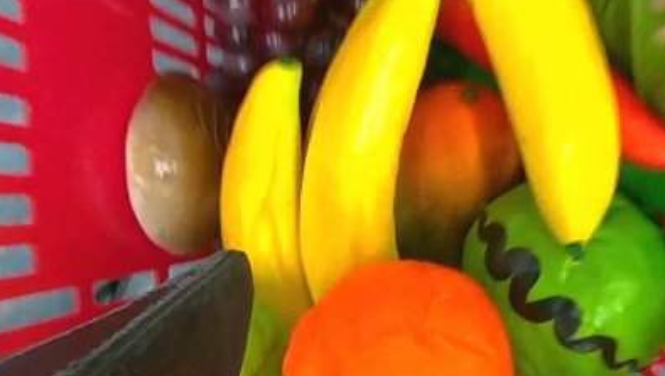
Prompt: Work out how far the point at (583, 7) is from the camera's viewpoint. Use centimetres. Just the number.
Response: 22.8

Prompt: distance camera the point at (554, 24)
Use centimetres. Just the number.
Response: 22.3

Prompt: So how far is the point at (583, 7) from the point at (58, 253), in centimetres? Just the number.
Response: 18.8

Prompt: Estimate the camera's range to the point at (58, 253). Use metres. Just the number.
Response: 0.255

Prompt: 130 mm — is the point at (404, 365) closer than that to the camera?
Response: no

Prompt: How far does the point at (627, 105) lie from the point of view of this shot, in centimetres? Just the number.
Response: 23.2

